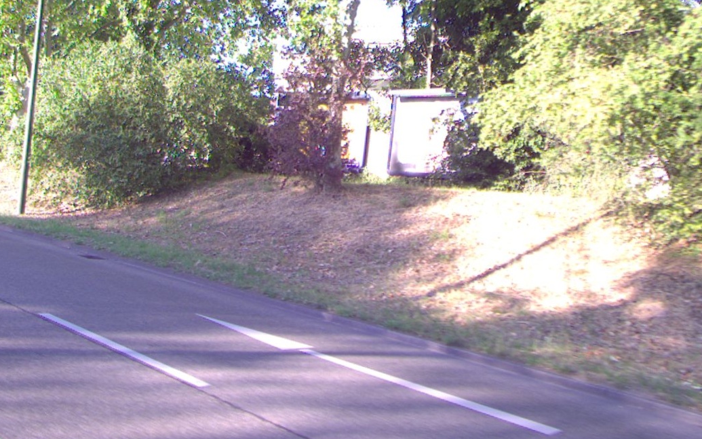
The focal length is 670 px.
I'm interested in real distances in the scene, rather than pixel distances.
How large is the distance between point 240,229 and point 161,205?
498 centimetres

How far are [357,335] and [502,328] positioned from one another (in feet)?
7.06

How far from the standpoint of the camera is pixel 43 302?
8.17m

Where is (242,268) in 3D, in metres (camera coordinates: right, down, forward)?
(-2.11, 0.91, 13.08)

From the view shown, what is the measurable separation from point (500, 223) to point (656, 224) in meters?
3.06

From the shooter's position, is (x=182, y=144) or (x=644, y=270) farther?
(x=182, y=144)

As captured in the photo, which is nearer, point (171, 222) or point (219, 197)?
point (171, 222)

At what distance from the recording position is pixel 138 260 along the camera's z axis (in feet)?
44.4

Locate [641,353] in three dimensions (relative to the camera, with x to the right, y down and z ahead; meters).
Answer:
(3.69, 1.64, 8.44)

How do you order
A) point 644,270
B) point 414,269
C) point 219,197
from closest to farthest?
point 644,270, point 414,269, point 219,197

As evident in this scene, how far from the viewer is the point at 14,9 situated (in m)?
28.5

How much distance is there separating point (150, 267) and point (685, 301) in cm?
932

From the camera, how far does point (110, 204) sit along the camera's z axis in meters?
21.5

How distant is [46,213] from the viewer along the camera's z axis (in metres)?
21.2

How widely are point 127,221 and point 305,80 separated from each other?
6682 mm

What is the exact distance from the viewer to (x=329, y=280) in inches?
492

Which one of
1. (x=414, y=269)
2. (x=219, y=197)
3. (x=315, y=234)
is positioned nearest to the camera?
(x=414, y=269)

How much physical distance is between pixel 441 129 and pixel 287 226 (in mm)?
8155

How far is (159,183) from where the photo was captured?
68.2 ft

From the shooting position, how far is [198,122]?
70.5ft

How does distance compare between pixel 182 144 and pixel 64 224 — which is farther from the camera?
pixel 182 144

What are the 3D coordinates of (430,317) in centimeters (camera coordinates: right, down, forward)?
(112, 132, 941)

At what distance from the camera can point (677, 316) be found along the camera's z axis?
31.1 ft
